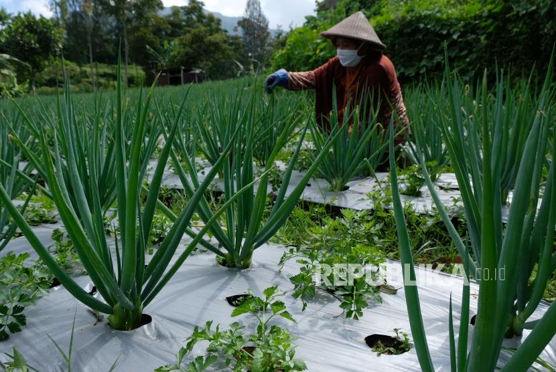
The range from the camera to the green onion plant at (242, 176) is 1.70 m.
The spot at (224, 290) lies at a distance from the green onion plant at (242, 176) of about 0.34 m.
Checking the woven bamboo hat at (355, 30) against the spot at (224, 290), the one with less depth is the spot at (224, 290).
From the viewpoint of this photo, the farmer at (351, 75) is 3.09 m away.
